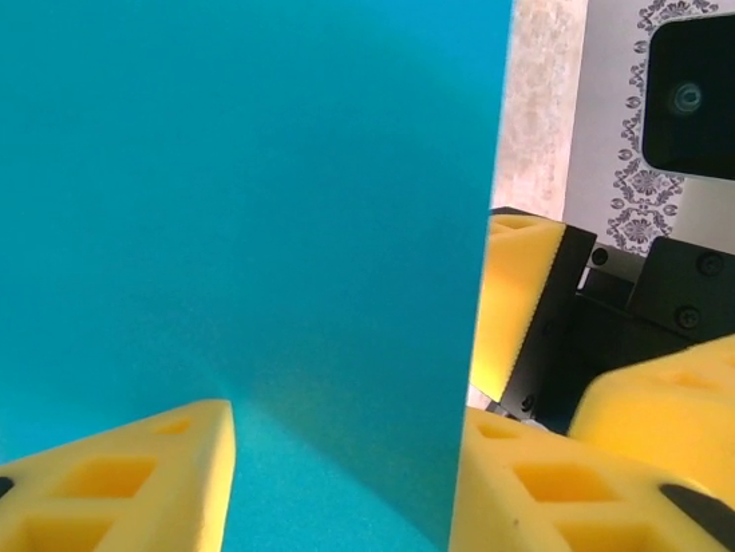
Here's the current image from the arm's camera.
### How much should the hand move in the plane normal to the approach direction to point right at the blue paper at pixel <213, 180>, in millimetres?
19 millimetres to the left; 43 millimetres up

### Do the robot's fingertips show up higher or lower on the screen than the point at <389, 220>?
Lower

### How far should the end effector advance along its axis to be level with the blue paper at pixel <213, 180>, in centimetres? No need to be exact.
Around 1 centimetre

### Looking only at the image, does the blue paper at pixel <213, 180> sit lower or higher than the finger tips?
Higher

